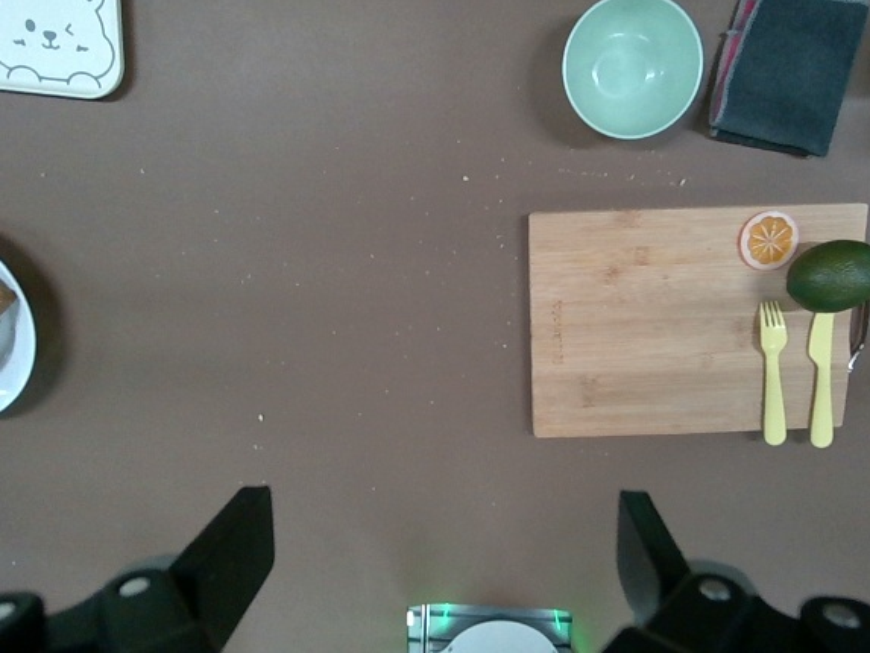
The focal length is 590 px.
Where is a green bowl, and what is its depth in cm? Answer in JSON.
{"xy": [632, 53], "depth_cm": 52.8}
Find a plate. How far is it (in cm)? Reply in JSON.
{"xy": [18, 334], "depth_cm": 58.9}
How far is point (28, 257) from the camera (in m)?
0.597
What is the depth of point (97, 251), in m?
0.595
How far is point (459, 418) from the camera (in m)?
0.631
